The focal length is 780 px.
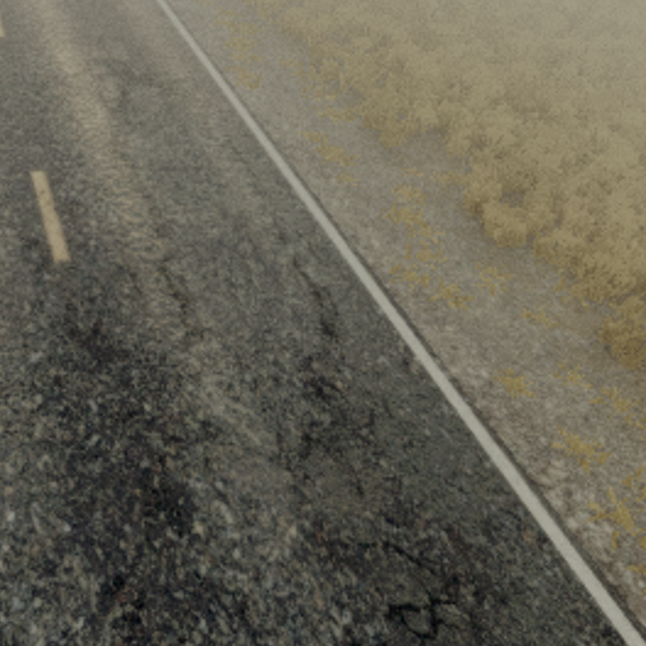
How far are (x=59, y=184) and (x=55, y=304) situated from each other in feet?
8.75

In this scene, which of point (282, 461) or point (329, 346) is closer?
point (282, 461)

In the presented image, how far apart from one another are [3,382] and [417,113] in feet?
29.8

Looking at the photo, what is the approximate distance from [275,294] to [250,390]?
173cm

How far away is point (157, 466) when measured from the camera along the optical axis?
7038 mm

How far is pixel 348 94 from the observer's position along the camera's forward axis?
15.0 meters

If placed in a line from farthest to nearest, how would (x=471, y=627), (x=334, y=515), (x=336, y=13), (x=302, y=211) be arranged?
(x=336, y=13) → (x=302, y=211) → (x=334, y=515) → (x=471, y=627)

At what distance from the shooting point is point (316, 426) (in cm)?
778

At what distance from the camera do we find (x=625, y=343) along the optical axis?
9.40m

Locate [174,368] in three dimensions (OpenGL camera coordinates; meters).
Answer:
(-1.57, -0.47, -8.08)

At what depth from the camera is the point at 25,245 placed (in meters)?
9.35

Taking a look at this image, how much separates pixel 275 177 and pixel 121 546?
6817mm

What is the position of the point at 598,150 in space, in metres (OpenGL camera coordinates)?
(4.89, 3.10, -14.52)

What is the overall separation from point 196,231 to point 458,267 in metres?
3.58

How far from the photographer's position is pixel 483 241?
11482mm

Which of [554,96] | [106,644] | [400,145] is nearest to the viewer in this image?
[106,644]

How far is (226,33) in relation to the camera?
16735mm

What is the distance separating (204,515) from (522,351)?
4664 millimetres

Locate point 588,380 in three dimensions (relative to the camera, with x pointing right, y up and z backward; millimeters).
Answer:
(3054, -673, -9355)

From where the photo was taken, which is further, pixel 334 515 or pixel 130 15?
pixel 130 15

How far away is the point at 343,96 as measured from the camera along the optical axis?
48.8 ft

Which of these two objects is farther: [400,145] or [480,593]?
[400,145]

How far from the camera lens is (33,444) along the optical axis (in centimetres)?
702
